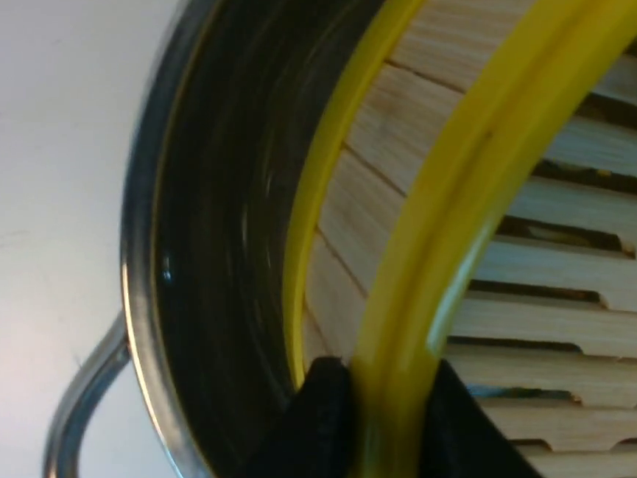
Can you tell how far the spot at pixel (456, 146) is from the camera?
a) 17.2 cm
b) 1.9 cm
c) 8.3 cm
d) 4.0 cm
c)
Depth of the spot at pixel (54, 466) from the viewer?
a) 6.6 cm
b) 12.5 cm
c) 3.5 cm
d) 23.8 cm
d)
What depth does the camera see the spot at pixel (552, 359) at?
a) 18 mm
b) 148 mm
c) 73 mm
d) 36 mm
b)
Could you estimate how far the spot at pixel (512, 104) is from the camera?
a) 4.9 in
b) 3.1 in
b)
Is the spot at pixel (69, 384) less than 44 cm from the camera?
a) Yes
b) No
a)
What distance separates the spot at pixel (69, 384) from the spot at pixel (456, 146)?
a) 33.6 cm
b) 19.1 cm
b)
